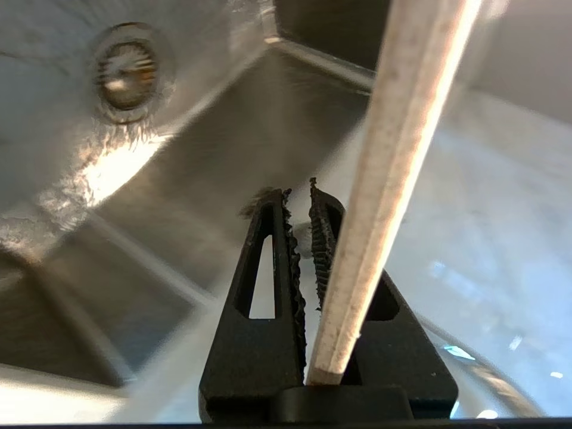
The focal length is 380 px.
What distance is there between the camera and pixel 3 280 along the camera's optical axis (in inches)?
15.39

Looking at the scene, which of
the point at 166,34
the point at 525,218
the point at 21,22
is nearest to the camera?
the point at 21,22

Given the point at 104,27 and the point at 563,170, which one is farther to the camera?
the point at 563,170

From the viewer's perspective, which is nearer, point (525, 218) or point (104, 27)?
point (104, 27)

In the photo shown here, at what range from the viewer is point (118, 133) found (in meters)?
0.46

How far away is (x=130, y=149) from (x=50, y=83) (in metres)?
0.13

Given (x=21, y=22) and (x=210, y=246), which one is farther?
(x=210, y=246)

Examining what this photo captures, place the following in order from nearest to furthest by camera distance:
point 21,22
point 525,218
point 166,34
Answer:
point 21,22
point 166,34
point 525,218

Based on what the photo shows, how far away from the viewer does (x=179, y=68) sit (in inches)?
19.17

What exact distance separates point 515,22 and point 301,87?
323 millimetres

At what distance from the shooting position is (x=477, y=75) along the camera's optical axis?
2.177 feet

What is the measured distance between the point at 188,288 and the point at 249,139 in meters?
0.22

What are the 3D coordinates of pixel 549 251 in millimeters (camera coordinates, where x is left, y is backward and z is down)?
(-352, -529, 49)

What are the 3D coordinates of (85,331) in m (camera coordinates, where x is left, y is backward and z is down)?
(0.223, -0.408, 0.130)

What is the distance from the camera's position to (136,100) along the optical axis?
18.05 inches

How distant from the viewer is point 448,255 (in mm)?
529

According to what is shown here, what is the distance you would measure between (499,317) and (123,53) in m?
0.55

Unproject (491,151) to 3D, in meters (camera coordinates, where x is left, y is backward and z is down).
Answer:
(-0.318, -0.613, -0.098)

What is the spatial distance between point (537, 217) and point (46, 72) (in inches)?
25.04

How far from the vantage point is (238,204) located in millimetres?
479

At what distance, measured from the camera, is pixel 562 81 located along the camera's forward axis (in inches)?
23.11

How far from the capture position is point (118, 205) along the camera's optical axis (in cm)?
48.3

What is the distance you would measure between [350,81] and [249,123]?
6.27 inches
